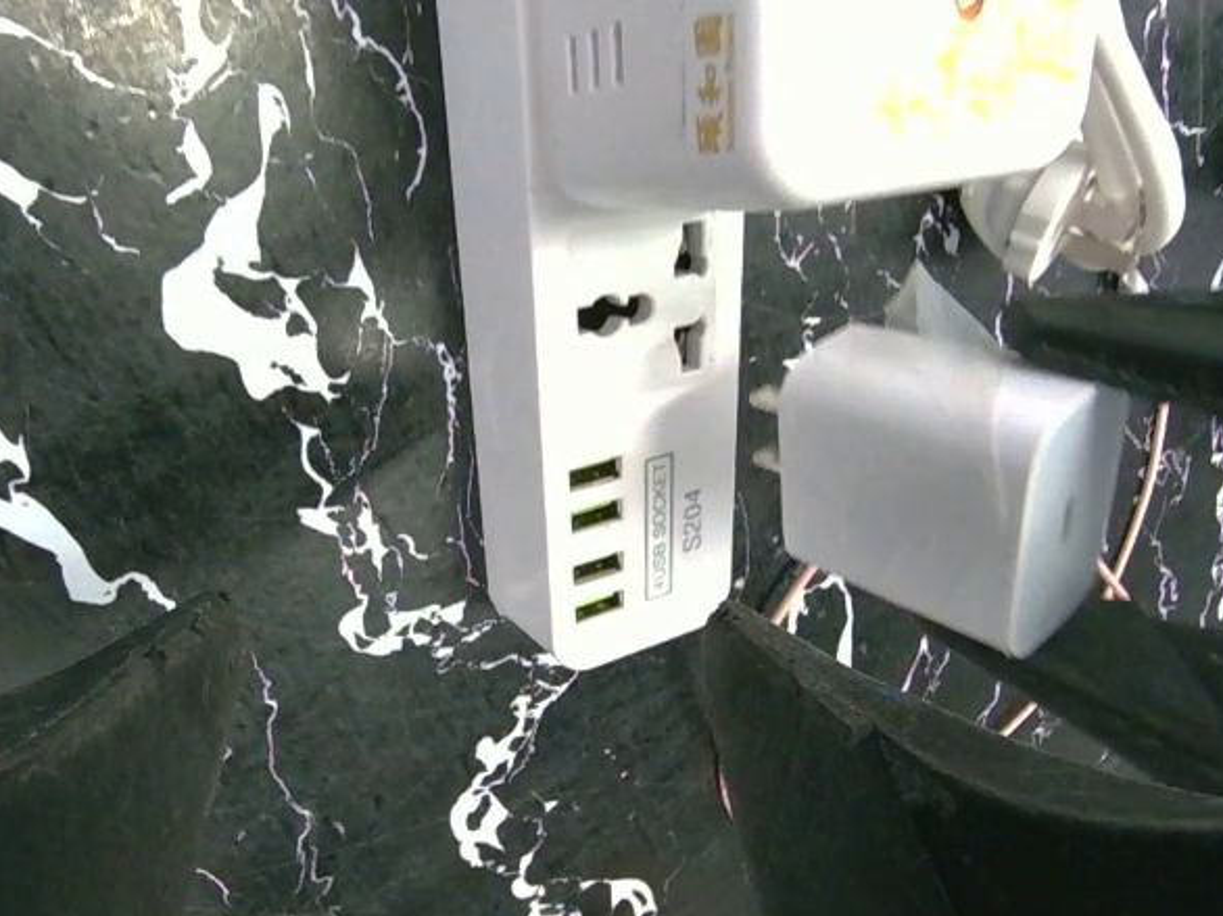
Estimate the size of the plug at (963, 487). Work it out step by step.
True size ≈ 5.2 cm
Edge pixels: (776, 420), (1102, 537)
Apparent size = √((1102 − 776)² + (537 − 420)²) = 346 px
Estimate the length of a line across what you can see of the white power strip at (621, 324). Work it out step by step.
True size ≈ 5.6 cm
Edge pixels: (467, 337), (740, 315)
Apparent size = √((740 − 467)² + (337 − 315)²) = 274 px
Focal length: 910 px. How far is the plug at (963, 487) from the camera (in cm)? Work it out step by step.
Depth = focal length × true size / apparent size = 910 × 5.2 / 346 = 13.7 cm
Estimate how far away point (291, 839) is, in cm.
21.9
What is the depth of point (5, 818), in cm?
7.8
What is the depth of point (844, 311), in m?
0.24
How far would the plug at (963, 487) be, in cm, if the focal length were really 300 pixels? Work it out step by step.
Depth = focal length × true size / apparent size = 300 × 5.2 / 346 = 4.5 cm
